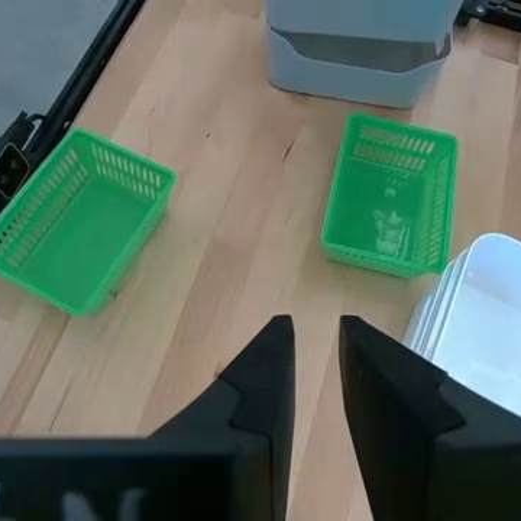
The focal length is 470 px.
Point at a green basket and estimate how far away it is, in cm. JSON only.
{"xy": [62, 240], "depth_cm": 45.9}
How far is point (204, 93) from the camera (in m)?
0.54
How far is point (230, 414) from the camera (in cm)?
6.2
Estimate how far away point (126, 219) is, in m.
0.47
